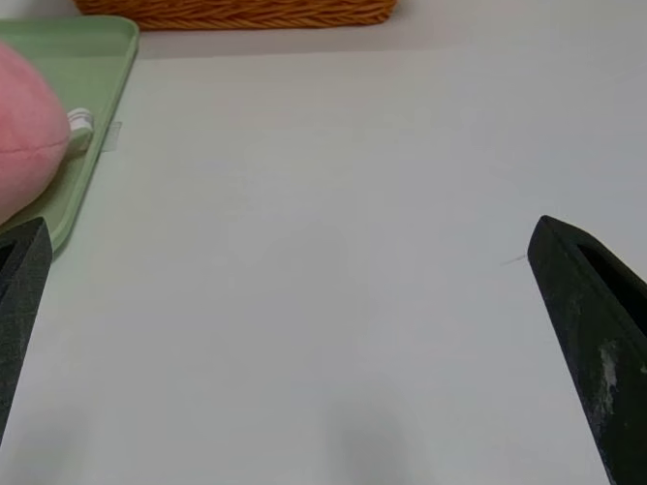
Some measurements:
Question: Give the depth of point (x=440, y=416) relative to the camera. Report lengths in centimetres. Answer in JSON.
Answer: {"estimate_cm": 21.5}

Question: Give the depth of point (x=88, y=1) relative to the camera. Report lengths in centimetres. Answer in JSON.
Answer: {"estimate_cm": 42.7}

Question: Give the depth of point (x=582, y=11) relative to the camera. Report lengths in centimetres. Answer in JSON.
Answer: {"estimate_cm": 47.5}

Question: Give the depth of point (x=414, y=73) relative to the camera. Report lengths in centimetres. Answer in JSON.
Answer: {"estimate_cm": 40.0}

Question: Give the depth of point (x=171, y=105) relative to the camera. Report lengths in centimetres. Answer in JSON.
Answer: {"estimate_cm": 36.3}

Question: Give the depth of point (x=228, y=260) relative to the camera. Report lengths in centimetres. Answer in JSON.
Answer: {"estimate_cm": 26.6}

